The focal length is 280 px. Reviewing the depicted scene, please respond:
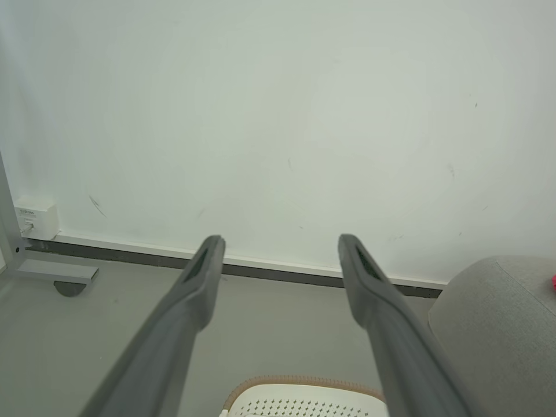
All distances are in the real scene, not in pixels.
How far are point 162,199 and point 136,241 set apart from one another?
6.20 inches

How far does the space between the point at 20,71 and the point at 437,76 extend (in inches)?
35.50

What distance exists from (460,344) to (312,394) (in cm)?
34.8

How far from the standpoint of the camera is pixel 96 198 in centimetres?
71.3

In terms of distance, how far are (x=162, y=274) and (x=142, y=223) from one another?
156 millimetres

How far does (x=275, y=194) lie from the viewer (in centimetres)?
74.1

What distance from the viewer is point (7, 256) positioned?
23.06 inches

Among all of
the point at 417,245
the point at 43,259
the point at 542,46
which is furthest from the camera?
the point at 417,245

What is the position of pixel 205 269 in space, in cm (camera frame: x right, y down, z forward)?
(-2.3, 1.9, 8.8)

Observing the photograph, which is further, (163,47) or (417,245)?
(417,245)

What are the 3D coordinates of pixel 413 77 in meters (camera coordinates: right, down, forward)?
(0.300, -0.290, 0.632)

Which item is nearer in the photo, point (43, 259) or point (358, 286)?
point (358, 286)

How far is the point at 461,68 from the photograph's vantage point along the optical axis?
0.628 metres

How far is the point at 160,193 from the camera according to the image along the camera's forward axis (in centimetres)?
71.8

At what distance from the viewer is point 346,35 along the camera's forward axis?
58.8 cm

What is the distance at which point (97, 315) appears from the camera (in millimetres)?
631

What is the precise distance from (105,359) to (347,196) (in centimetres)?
67.0

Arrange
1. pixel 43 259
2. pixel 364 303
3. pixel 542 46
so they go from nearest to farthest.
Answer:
1. pixel 364 303
2. pixel 542 46
3. pixel 43 259

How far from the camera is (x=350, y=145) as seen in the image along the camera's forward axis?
27.32 inches

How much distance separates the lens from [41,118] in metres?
0.618

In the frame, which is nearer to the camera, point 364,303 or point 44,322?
point 364,303

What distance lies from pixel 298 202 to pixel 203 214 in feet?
0.840

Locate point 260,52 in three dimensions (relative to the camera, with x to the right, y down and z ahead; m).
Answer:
(-0.035, -0.323, 0.592)
